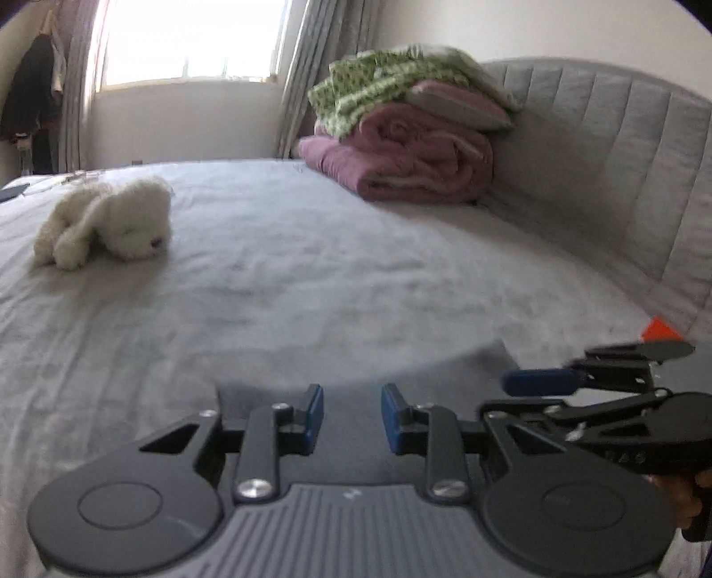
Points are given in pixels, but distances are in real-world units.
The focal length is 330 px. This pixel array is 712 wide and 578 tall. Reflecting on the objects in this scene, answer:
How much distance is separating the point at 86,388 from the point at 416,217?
29.89 inches

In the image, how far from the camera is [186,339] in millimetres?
297

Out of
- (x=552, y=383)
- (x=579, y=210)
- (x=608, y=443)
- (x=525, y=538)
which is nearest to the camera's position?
(x=525, y=538)

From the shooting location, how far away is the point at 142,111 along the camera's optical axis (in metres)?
1.607

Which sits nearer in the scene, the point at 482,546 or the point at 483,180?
the point at 482,546

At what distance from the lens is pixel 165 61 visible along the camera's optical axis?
1.567 m

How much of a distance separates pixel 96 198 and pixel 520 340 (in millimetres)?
672

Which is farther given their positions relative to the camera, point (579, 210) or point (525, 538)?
point (579, 210)

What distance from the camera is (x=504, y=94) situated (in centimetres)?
88.2

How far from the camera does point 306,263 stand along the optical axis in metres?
0.481

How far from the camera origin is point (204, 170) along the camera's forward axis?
1.017 metres

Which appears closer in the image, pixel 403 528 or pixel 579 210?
pixel 403 528

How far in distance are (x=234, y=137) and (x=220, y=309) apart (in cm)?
212.2

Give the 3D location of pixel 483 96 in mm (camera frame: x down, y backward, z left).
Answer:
(-725, -874, -440)

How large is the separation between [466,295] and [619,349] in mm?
305

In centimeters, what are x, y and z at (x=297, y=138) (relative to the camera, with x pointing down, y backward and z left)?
(-119.3, -202.8, 37.1)

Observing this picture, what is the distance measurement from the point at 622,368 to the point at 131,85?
2646 mm

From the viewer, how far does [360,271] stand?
48.9 centimetres

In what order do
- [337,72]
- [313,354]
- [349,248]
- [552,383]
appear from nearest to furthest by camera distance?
[552,383], [313,354], [349,248], [337,72]

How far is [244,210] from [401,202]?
1.521 ft

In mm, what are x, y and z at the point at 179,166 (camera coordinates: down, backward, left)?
(-565, -1067, 660)

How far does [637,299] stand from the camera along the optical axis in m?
0.575

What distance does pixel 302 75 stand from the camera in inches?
71.14
